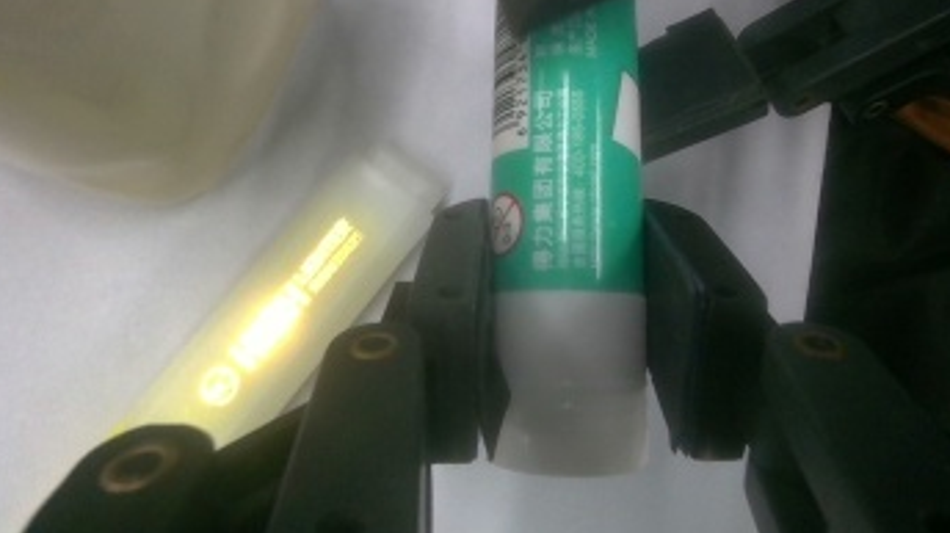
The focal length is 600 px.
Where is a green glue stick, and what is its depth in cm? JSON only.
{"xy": [567, 194], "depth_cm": 8.0}
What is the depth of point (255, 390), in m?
0.129
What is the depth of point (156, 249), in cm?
14.3
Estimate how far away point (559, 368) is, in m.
0.079
